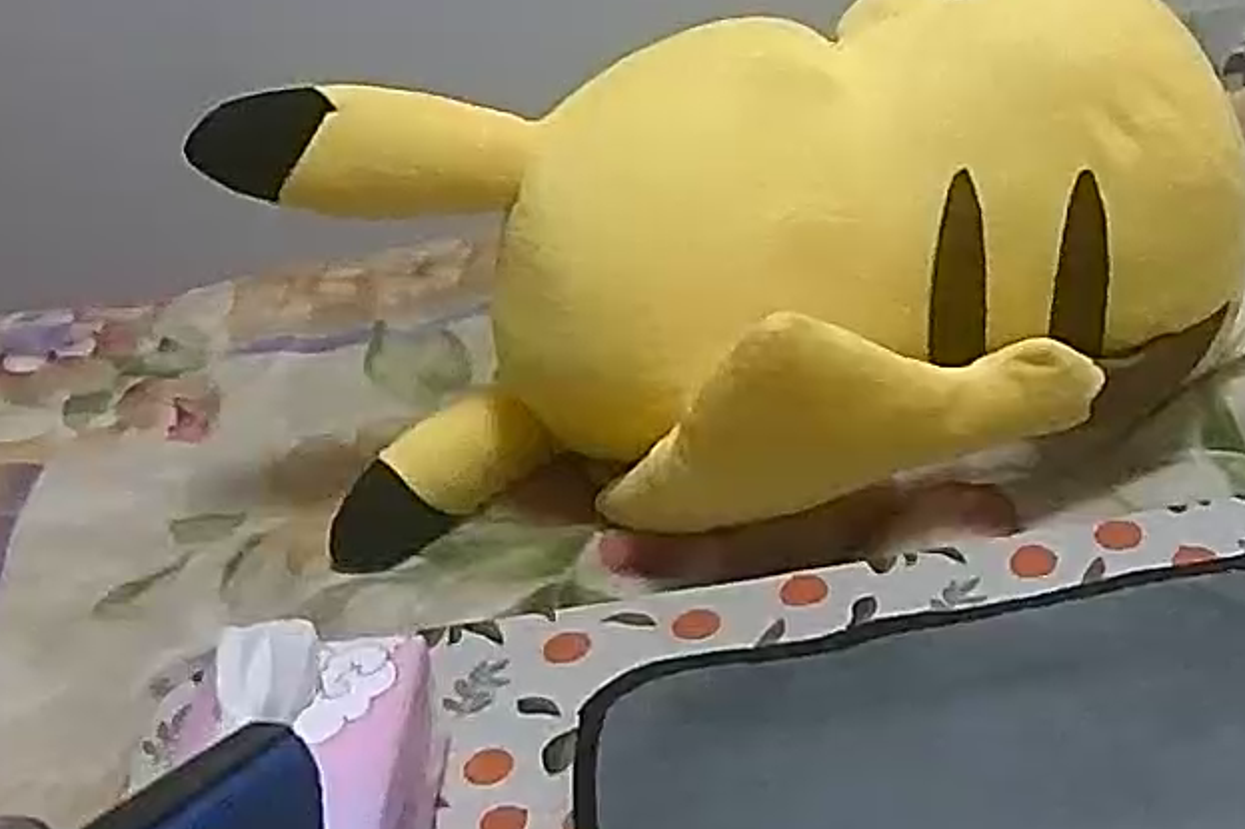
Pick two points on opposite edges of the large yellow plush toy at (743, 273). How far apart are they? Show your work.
True size ≈ 24.4 cm
Edge pixels: (688, 30), (797, 510)
Apparent size = √((797 − 688)² + (510 − 30)²) = 492 px
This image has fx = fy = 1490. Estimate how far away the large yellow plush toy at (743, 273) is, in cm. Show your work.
Depth = focal length × true size / apparent size = 1490 × 24.4 / 492 = 73.9 cm
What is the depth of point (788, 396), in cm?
63.3
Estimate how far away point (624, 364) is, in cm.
68.8
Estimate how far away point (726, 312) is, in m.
0.682
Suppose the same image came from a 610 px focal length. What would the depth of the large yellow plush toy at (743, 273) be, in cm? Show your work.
Depth = focal length × true size / apparent size = 610 × 24.4 / 492 = 30.3 cm
